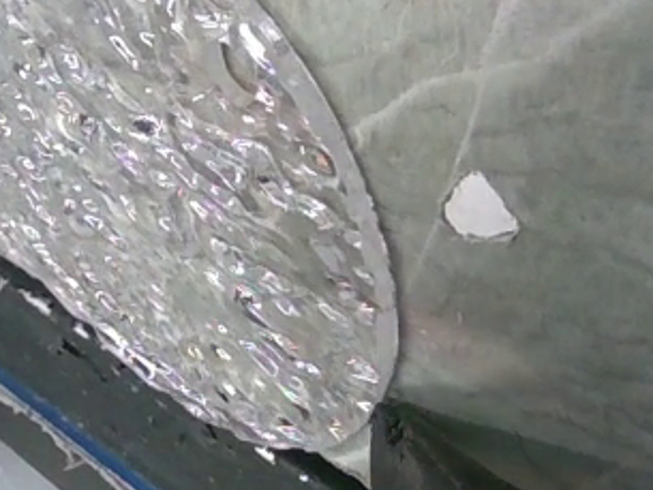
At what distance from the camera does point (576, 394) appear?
4.6 inches

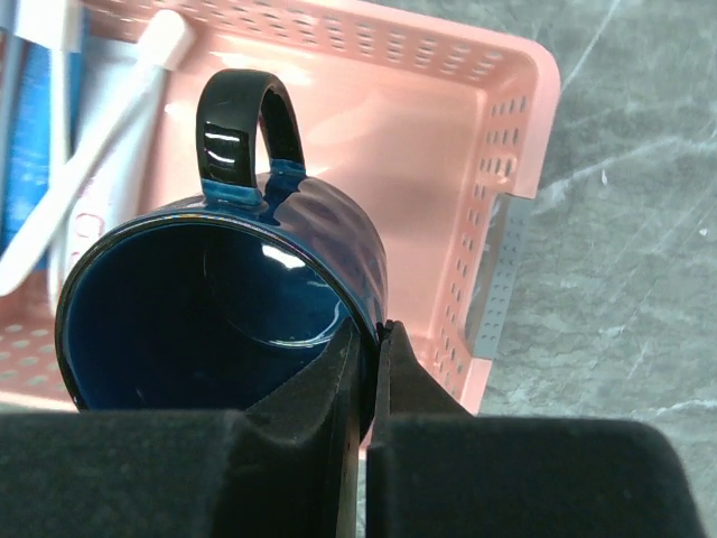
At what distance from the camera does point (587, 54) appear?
10.9 inches

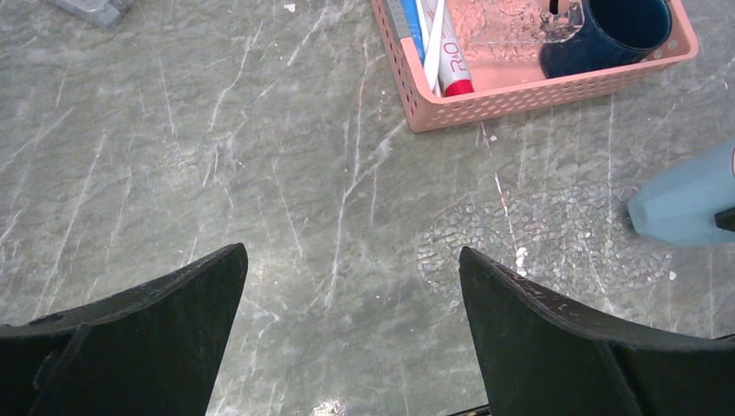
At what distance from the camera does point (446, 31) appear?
15.3 inches

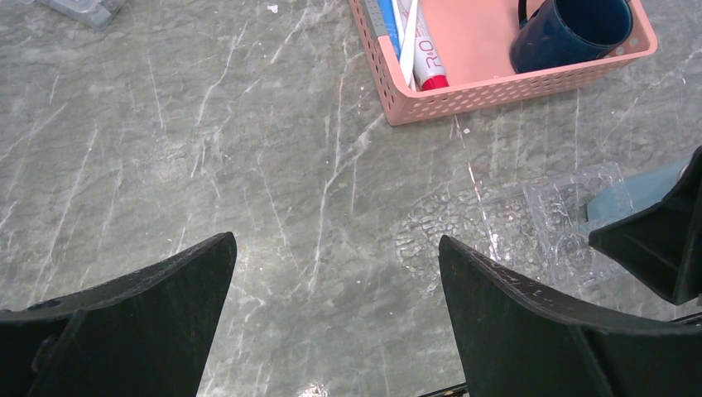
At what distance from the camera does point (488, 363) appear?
3.8 inches

